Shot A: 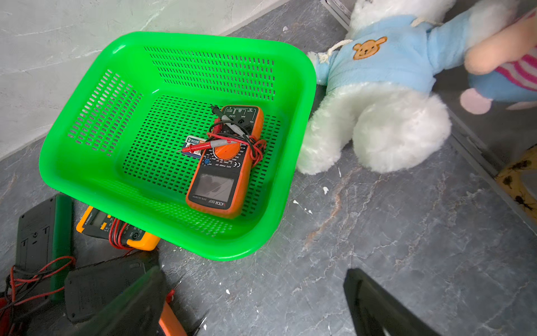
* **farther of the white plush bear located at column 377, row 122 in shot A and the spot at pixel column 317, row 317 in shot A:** the spot at pixel column 317, row 317 in shot A
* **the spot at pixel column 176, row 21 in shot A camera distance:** 38cm
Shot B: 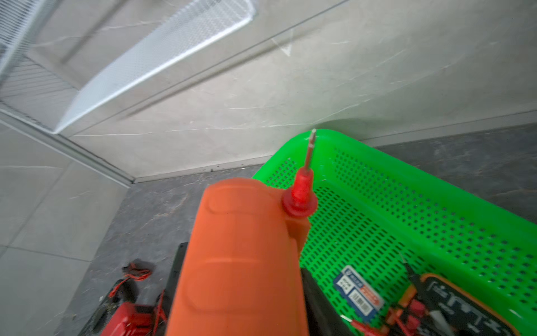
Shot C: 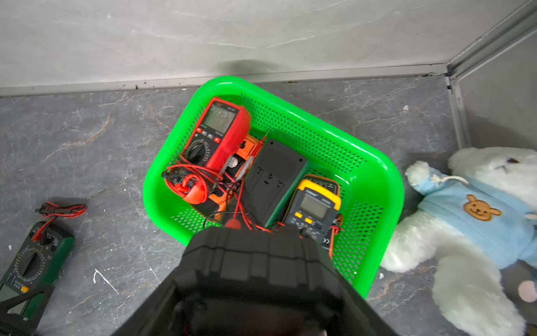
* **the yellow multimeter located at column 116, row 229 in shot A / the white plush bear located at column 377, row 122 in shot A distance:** 34cm
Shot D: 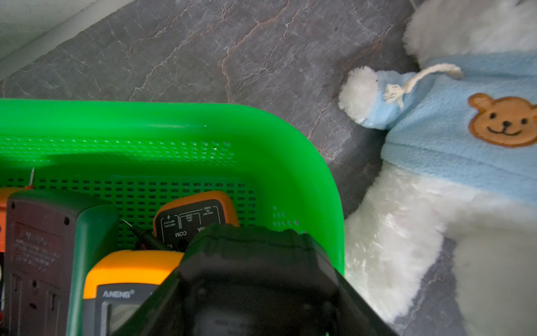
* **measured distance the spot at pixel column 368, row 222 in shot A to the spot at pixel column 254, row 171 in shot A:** 18cm
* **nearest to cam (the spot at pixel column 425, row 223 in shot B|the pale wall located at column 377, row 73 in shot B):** the spot at pixel column 425, row 223 in shot B
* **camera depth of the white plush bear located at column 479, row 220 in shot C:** 29cm
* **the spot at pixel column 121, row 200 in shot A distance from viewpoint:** 24cm
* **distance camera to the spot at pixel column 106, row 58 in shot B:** 32cm
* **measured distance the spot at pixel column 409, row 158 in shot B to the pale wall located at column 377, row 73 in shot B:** 15cm
